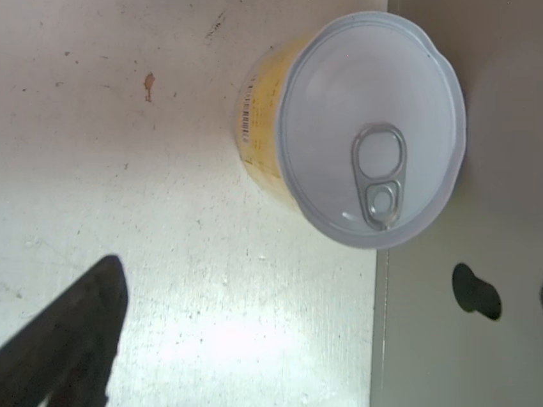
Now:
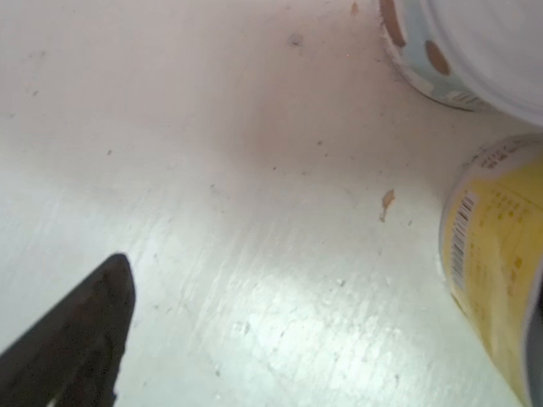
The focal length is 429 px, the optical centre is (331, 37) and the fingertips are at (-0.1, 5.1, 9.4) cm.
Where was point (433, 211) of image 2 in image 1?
[196, 80]
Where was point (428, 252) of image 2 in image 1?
[199, 115]
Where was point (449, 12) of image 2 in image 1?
out of view
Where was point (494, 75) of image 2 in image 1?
out of view
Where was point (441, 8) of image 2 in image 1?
out of view
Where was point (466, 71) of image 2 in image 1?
out of view
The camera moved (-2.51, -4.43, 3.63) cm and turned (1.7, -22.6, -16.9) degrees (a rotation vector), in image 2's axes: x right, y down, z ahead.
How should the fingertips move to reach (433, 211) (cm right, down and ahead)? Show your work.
Match in image 1: (196, 80)
Lens distortion: small
Without the rotation = (196, 80) rotated by (-1.7, 22.6, 16.9) degrees = (359, 76)
Disparity in y = 76 - 211 = -135 px
Pixels from centre = 76 - 37 = 39 px
Depth = (focal length * move down - pixels from centre * move ahead) / disparity = (429 * (-4.43) - 39 * 3.63) / (-135) = (-1900.47 - 141.57) / (-135) = -2042.04 / (-135) = 15.1 cm
Right of the camera ≈ 3.6 cm
Down from the camera ≈ 5.7 cm
Offset = (right, down, depth) - fingertips = (3.6, 5.7, 15.1) - (-0.1, 5.1, 9.4) = (3.7, 0.6, 5.7) cm
Between the fingers? no
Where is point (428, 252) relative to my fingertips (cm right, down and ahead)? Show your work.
Match in image 1: (199, 115)
Lens distortion: small
Without the rotation = (199, 115) rotated by (-1.7, 22.6, 16.9) degrees = (352, 108)
Disparity in y = 108 - 252 = -144 px
Pixels from centre = 108 - 37 = 71 px
Depth = (focal length * move down - pixels from centre * move ahead) / disparity = (429 * (-4.43) - 71 * 3.63) / (-144) = (-1900.47 - 257.73) / (-144) = -2158.2 / (-144) = 15.0 cm
Right of the camera ≈ 3.4 cm
Down from the camera ≈ 7.0 cm
Offset = (right, down, depth) - fingertips = (3.4, 7.0, 15.0) - (-0.1, 5.1, 9.4) = (3.5, 1.9, 5.6) cm
Between the fingers? no
